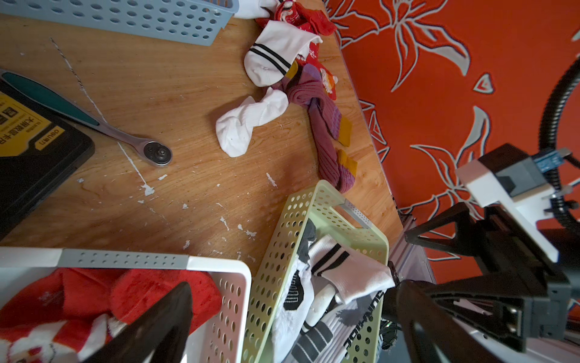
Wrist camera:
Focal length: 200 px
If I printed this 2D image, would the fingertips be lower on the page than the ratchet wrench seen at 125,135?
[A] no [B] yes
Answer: [B]
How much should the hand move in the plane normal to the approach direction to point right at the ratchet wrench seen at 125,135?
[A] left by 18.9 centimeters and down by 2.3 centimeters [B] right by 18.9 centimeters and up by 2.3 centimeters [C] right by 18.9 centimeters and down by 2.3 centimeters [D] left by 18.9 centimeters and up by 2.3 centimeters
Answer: [D]
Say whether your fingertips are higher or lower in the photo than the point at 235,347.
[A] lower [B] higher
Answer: [B]
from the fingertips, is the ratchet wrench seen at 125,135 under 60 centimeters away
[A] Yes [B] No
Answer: [A]
